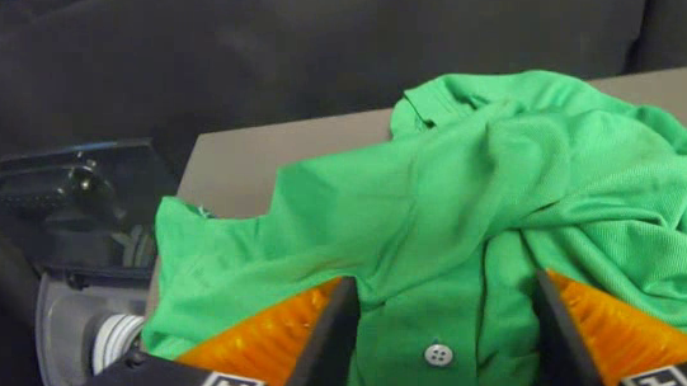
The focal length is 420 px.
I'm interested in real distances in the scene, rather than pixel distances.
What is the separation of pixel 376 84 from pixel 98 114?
1.800 ft

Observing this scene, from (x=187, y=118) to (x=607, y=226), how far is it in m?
0.738

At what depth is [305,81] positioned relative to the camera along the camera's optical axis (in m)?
0.706

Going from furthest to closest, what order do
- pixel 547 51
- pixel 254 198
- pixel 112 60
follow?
pixel 547 51, pixel 112 60, pixel 254 198

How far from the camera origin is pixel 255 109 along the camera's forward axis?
2.422ft

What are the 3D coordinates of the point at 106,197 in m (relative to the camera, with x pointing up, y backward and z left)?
(-0.017, -0.348, 0.227)

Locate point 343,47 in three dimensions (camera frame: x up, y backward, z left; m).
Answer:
(0.277, -0.662, 0.008)

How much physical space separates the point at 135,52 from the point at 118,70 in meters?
0.053

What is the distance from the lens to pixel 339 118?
0.257 m

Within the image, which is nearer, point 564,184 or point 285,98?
point 564,184

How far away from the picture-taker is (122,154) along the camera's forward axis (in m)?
0.309

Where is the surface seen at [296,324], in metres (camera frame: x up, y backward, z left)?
(-0.046, -0.121, 0.016)

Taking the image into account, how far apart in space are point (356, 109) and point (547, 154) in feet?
2.139

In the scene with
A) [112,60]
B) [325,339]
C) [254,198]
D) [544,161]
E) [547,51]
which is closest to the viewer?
[325,339]

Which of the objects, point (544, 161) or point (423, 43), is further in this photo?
point (423, 43)

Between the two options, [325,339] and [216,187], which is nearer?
[325,339]

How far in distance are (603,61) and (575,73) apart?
0.247ft

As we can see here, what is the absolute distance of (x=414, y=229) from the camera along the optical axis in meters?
0.147

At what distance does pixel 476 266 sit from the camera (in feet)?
0.456

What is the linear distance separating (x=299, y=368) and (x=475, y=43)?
2.386ft

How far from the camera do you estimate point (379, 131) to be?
0.238 meters

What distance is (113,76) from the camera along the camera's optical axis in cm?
63.8

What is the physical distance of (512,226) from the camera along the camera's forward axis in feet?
0.456
